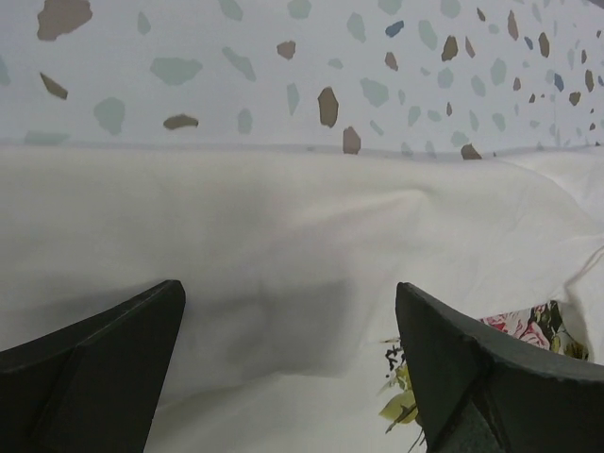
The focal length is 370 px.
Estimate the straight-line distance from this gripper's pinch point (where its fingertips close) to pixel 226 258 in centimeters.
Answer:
3.4

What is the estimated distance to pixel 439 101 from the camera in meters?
0.228

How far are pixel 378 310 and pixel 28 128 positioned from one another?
0.177 meters

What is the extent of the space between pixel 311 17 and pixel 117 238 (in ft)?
0.461

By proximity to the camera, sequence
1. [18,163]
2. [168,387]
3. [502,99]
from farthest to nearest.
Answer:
[502,99] → [168,387] → [18,163]

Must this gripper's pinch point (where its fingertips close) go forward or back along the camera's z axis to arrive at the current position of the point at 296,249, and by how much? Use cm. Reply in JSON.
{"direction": "forward", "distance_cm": 3.1}

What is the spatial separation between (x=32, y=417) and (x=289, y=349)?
121 mm

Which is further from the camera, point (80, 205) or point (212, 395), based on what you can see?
point (212, 395)

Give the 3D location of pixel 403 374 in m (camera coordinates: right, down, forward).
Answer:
(0.055, 0.084, 0.212)

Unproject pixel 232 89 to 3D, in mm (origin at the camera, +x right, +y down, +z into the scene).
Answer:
(-34, -63, 164)

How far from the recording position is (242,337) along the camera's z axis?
0.544 ft

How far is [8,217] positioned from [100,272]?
0.035m

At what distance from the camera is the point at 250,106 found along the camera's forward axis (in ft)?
0.552

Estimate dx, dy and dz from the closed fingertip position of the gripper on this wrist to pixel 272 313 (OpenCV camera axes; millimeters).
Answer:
(-9, 15, 25)

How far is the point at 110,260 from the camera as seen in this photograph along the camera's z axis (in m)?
0.141

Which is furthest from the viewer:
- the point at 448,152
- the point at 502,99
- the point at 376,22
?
the point at 502,99

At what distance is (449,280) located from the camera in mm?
232

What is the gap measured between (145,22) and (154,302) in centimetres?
11.2

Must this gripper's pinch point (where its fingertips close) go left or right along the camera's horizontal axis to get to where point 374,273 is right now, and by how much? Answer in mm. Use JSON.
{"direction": "right", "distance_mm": 44}

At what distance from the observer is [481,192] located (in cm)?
24.0

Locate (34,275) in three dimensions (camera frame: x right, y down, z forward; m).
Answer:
(-0.097, 0.016, 0.129)

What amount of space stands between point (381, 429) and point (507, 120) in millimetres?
223

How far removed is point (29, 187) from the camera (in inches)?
5.06

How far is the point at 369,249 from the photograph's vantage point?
0.658 feet

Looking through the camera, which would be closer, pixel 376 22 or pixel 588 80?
pixel 376 22

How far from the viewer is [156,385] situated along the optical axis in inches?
4.76

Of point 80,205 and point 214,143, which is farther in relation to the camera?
point 214,143
